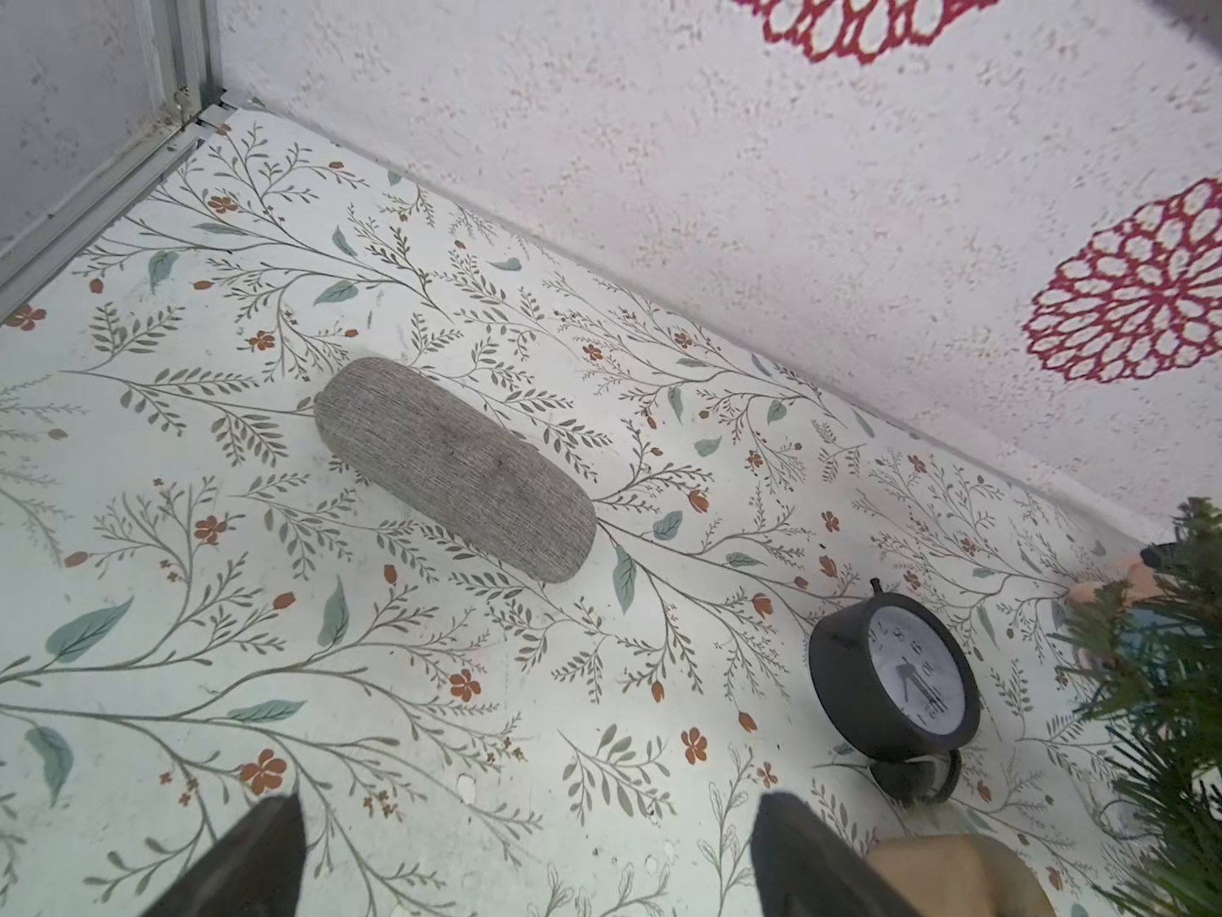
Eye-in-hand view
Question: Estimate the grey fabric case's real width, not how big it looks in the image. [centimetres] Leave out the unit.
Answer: 5.8

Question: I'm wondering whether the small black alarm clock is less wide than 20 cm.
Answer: Yep

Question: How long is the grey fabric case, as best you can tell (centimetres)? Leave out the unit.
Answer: 15.4

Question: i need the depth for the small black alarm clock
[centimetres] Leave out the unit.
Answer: 31.0

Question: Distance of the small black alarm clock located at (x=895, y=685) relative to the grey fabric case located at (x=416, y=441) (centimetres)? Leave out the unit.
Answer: 28.5

